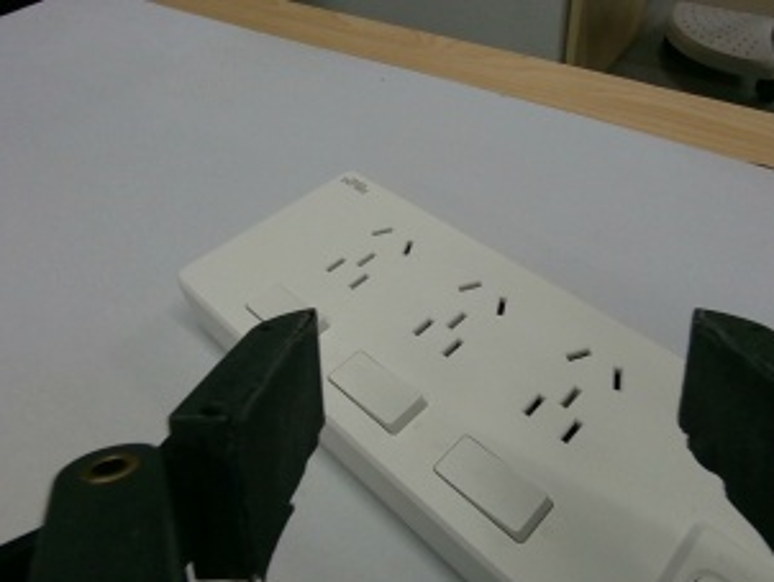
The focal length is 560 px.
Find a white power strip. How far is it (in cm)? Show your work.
Location: (501, 396)
Edge pixels: (423, 535), (620, 326)
Apparent size = √((620 - 423)² + (535 - 326)²) = 287 px
True size ≈ 8.6 cm
Depth = focal length × true size / apparent size = 560 × 8.6 / 287 = 16.8 cm
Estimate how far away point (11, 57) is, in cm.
38.2
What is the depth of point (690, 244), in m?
0.238
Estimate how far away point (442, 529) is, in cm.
13.9
